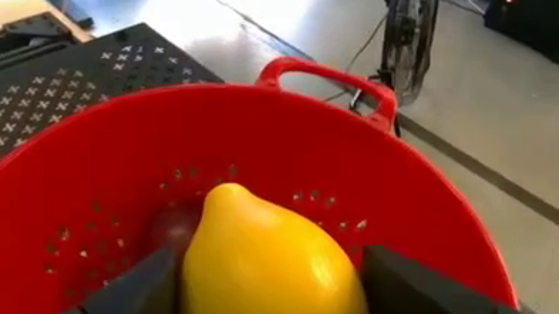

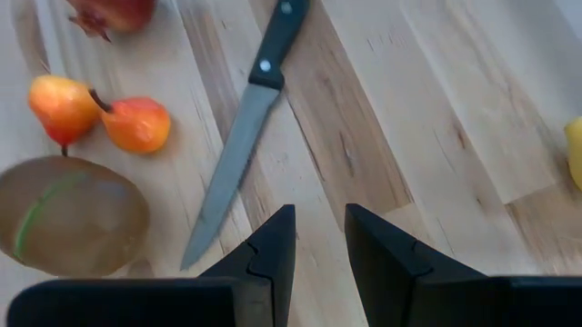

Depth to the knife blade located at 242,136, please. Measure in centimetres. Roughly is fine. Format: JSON {"value_cm": 17}
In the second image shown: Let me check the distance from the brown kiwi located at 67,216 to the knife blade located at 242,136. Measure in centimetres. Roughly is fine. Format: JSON {"value_cm": 9}
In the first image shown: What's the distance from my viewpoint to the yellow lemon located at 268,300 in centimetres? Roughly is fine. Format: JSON {"value_cm": 9}
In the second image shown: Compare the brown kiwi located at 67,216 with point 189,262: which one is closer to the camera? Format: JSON {"value": "brown kiwi located at 67,216"}
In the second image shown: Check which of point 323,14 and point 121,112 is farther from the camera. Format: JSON {"value": "point 323,14"}
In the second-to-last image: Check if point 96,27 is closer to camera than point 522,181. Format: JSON {"value": false}
